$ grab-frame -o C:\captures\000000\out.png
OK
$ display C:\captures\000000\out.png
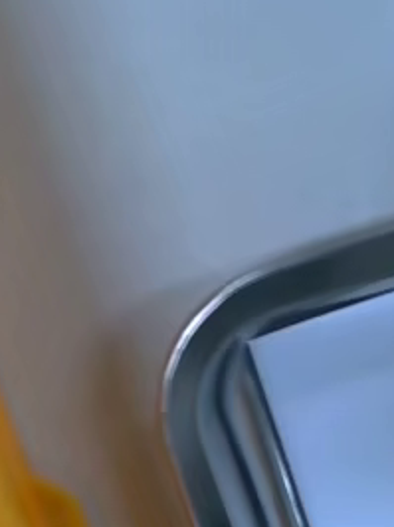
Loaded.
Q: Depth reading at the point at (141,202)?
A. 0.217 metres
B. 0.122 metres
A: A.
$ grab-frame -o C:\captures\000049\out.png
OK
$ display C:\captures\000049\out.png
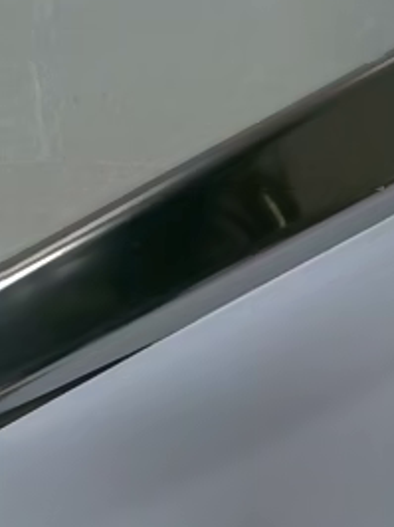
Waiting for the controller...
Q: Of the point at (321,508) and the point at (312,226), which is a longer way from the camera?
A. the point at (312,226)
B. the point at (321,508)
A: B.
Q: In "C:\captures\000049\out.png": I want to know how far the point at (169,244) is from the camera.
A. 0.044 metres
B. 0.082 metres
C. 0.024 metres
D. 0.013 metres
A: B.
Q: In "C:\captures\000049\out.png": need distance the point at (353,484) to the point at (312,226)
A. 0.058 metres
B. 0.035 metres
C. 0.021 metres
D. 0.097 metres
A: A.
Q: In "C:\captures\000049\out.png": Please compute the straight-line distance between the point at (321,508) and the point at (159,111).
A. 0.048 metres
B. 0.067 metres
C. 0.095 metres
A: B.
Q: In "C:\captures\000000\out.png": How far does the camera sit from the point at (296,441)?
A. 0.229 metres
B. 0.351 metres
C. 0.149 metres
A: A.
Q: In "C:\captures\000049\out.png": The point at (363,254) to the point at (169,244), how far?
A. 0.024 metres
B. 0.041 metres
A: B.
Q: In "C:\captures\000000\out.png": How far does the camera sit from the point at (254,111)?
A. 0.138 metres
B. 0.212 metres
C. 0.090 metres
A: B.
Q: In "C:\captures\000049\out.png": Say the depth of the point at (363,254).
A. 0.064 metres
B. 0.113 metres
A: B.
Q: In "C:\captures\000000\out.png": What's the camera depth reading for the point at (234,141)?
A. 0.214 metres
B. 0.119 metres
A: A.
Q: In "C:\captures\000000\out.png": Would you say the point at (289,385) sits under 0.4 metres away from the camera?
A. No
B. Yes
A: B.
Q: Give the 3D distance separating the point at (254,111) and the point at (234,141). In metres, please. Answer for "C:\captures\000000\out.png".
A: 0.009 metres.
